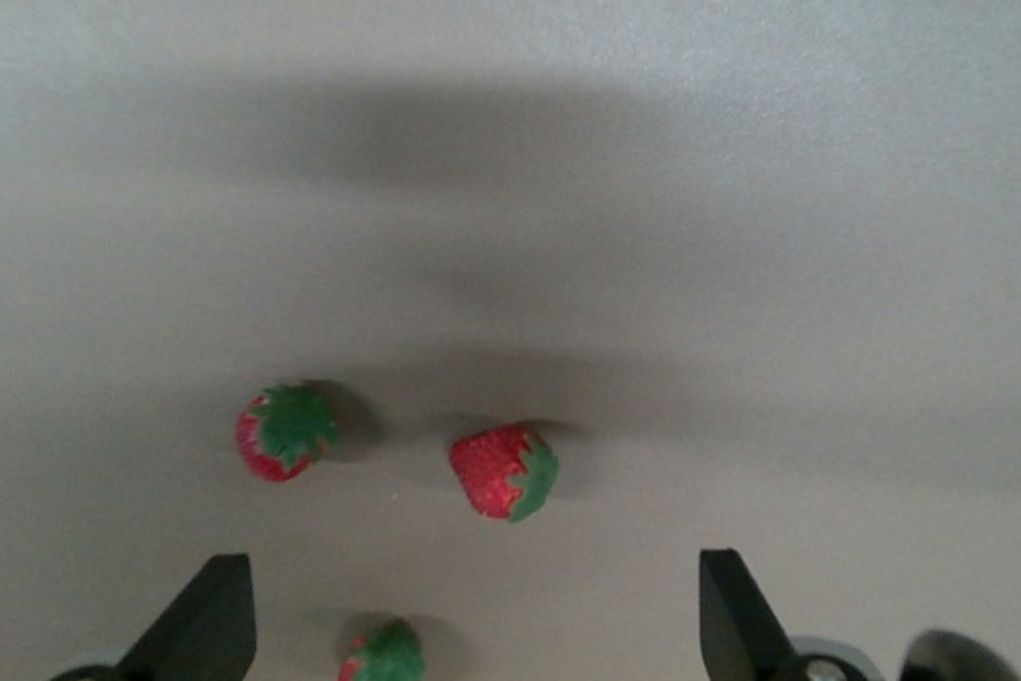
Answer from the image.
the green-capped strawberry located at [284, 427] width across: 3.3 centimetres
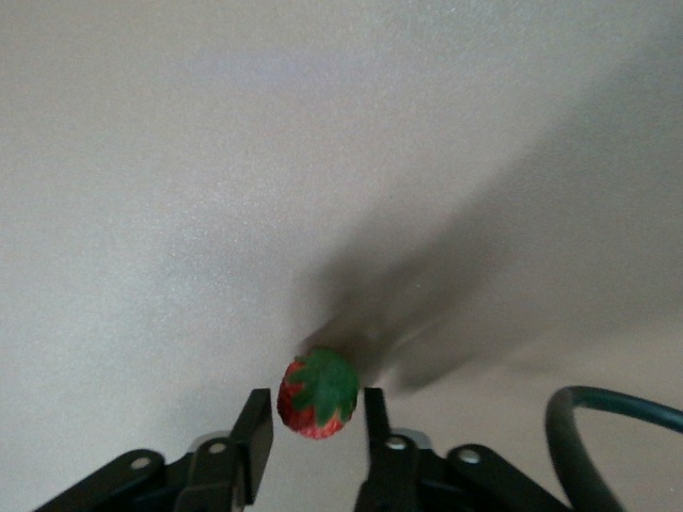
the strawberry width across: 2.9 centimetres
